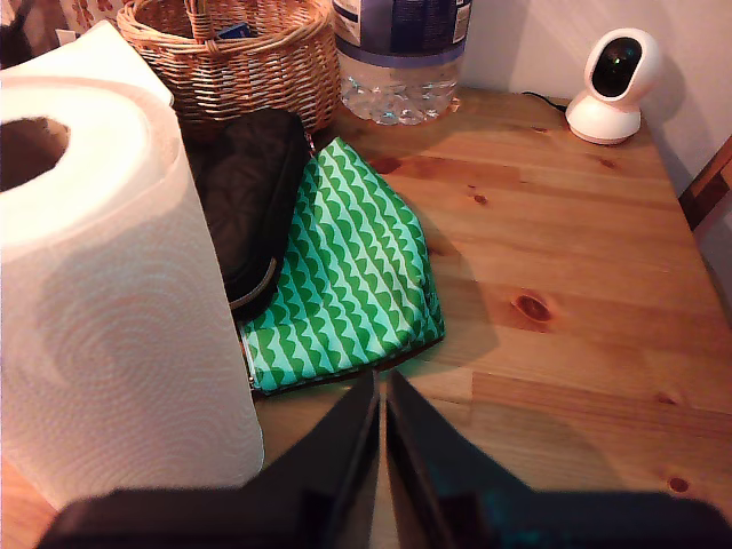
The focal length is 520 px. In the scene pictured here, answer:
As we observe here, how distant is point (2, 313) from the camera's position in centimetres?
14.7

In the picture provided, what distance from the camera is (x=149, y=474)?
0.227 metres

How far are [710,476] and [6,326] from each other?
14.95 inches

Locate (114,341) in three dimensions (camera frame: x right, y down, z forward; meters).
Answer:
(-0.086, 0.021, 0.173)

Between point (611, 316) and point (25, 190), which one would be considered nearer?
point (25, 190)

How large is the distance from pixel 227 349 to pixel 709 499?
0.301 metres

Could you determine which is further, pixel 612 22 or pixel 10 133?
pixel 612 22

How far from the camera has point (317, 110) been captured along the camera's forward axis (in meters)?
0.546

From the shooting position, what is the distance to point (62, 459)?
19.8 centimetres

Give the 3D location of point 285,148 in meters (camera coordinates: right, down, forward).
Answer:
(-0.076, -0.112, 0.448)

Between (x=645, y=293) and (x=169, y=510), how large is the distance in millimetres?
457

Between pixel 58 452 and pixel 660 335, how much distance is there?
40.1cm

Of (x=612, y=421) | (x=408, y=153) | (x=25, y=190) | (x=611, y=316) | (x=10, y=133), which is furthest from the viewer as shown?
(x=408, y=153)

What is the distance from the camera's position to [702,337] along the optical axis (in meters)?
0.405

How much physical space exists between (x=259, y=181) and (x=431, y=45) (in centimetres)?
26.0

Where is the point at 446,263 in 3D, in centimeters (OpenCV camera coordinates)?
(6.4, -1.2, 45.4)

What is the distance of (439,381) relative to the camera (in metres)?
0.368

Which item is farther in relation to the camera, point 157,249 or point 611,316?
point 611,316

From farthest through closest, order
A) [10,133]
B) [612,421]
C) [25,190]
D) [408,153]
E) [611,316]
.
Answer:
1. [408,153]
2. [611,316]
3. [612,421]
4. [10,133]
5. [25,190]

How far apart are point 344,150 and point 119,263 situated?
1.064 feet

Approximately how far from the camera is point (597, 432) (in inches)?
13.55

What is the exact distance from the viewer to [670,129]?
0.640 metres

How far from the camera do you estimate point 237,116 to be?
51.2 centimetres
